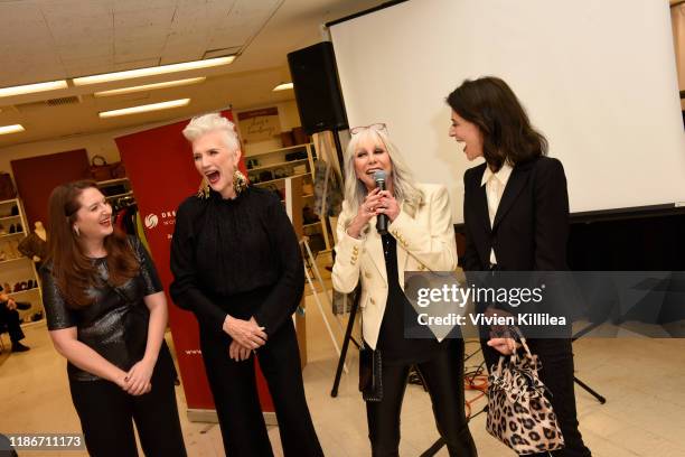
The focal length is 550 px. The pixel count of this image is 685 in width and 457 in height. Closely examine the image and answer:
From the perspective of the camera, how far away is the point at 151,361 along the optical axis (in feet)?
7.34

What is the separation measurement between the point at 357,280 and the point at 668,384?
231cm

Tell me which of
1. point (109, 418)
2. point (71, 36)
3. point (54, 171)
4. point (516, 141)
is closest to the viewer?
point (516, 141)

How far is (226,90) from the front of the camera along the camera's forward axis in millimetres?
8398

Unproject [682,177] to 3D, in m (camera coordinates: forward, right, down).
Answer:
(2.96, 1.84, -0.28)

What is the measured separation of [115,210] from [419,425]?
16.1 ft

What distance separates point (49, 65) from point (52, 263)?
2741 millimetres

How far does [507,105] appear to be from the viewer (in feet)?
5.82

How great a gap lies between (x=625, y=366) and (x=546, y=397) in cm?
220

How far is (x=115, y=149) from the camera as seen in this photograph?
412 inches

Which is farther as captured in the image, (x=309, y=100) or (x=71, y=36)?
(x=309, y=100)

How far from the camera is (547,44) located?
3.22 m

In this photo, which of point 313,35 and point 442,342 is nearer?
point 442,342

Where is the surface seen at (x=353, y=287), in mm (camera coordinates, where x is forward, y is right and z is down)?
(1999, 39, 215)

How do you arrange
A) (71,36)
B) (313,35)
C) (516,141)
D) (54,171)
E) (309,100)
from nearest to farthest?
1. (516,141)
2. (71,36)
3. (309,100)
4. (313,35)
5. (54,171)

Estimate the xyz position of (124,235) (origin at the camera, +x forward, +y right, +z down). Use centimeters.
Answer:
(236, -94, 3)

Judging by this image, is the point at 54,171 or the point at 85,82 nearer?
the point at 85,82

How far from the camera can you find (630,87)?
9.83ft

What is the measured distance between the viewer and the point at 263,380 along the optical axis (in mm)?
3559

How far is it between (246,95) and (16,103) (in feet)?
14.6

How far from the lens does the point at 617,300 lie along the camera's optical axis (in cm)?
379

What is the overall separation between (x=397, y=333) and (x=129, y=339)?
1.12m

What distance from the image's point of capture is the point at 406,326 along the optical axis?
6.42 ft
